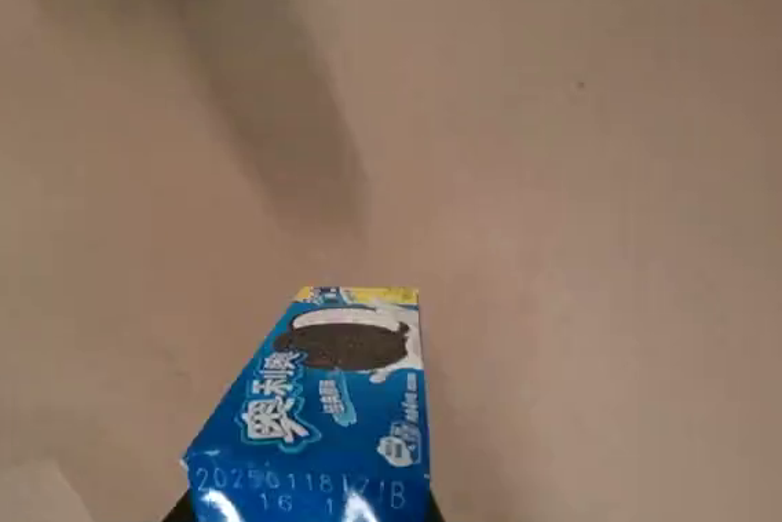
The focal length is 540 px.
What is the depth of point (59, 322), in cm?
48.9
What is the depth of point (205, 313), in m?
0.47
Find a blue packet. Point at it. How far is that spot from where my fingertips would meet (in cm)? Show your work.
Where the fingertips would meet: at (315, 495), depth ≈ 15.6 cm
Blue packet: at (309, 459), depth ≈ 11.7 cm
Forward = object depth − fingertip depth = 11.7 − 15.6 = -3.9 cm
Right of the fingertips ≈ 0.1 cm
Down from the fingertips ≈ -2.1 cm
Distance = √(forward² + right² + down²) = √((-3.9)² + 0.1² + (-2.1)²) = 4.4 cm
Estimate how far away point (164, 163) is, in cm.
42.2
